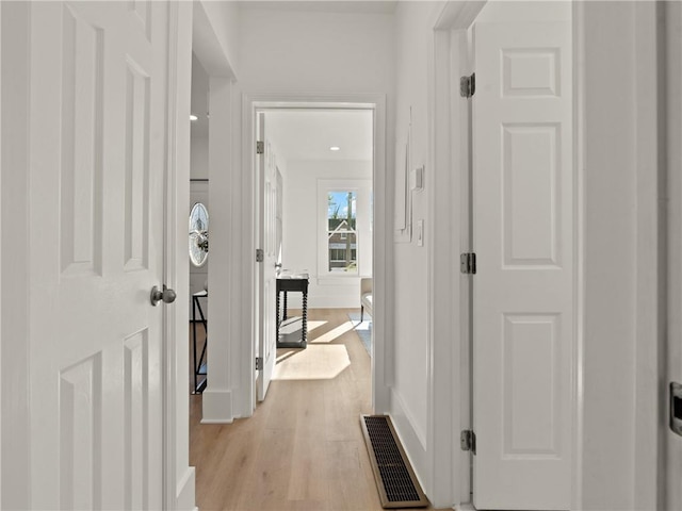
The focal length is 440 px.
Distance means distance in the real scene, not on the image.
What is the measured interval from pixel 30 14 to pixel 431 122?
1461 millimetres

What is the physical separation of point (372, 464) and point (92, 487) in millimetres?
1486

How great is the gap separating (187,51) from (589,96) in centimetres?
162

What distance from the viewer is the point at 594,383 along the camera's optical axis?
2.13 ft

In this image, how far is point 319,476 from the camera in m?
2.13

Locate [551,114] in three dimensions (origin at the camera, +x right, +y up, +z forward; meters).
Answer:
(0.87, 0.58, 1.82)

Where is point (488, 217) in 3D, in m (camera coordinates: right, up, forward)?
(0.61, 0.16, 1.82)

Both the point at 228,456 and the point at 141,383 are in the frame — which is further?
the point at 228,456

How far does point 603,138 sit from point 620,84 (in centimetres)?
7

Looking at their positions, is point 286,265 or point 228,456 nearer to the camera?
point 228,456

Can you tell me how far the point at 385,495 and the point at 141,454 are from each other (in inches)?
43.0

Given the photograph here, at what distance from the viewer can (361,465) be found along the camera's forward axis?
88.0 inches

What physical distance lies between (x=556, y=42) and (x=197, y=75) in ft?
10.3

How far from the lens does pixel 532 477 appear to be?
1.82 metres

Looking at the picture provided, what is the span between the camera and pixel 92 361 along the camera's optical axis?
3.46ft

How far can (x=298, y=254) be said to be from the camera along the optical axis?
25.9 ft

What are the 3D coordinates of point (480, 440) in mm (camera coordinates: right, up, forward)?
(571, -759, 1805)

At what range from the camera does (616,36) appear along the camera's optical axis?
0.62m

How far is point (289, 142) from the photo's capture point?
649 cm

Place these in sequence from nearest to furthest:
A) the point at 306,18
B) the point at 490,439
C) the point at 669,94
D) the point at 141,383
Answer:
the point at 669,94
the point at 141,383
the point at 490,439
the point at 306,18

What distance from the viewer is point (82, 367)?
3.32ft

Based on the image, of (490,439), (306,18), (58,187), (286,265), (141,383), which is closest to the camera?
(58,187)

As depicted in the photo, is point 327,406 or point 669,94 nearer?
point 669,94
